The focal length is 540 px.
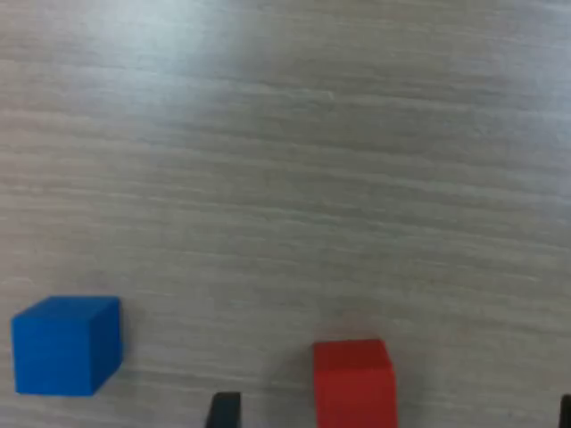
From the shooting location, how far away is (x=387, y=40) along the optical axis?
182mm

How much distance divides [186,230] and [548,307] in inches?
5.04

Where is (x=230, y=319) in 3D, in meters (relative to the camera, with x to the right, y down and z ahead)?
(-0.019, 0.037, 0.195)

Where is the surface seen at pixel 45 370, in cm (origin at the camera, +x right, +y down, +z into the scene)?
(-7.4, 4.8, 17.2)

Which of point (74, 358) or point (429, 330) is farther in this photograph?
point (429, 330)

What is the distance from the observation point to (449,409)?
0.196m

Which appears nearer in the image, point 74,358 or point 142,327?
point 74,358

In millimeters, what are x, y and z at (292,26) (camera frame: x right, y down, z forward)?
(3, -63, 182)

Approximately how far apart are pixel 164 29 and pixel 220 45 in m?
0.020

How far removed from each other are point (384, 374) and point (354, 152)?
0.073 m

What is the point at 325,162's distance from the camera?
7.37 inches

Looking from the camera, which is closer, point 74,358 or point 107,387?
point 74,358

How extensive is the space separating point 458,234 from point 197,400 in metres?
0.110

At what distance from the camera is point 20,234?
0.639ft

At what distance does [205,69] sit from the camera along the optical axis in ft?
0.607

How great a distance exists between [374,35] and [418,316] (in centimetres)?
9.7

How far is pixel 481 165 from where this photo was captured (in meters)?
0.185

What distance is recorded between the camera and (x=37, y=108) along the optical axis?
0.189m

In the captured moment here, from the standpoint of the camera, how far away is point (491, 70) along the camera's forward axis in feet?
0.595

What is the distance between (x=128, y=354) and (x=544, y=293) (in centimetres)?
14.8

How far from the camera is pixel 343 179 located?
0.188m
